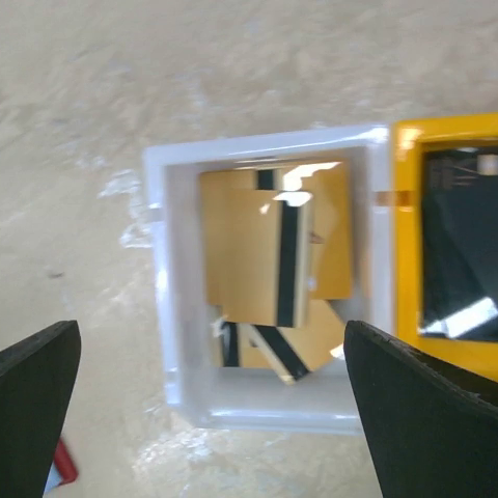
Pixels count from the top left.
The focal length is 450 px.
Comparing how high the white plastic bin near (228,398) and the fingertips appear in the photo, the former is lower.
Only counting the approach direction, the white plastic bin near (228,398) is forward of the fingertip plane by 5 cm.
